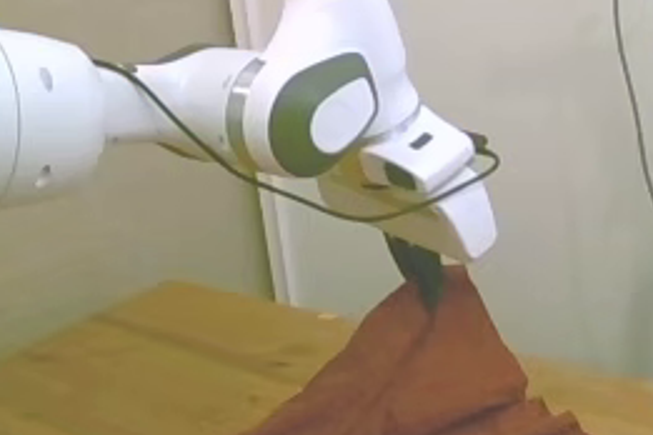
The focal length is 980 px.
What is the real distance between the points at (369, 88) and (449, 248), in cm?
16.9
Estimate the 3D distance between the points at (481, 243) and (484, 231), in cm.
1.1
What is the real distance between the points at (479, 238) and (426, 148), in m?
0.088
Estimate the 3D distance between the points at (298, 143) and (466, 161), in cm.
15.9
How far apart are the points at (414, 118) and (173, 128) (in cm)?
19.8
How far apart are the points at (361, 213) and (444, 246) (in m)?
0.108
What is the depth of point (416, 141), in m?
0.807
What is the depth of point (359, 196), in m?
0.903
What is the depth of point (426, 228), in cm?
84.3
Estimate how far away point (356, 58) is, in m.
0.745
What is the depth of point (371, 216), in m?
0.906
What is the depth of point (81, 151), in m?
0.577
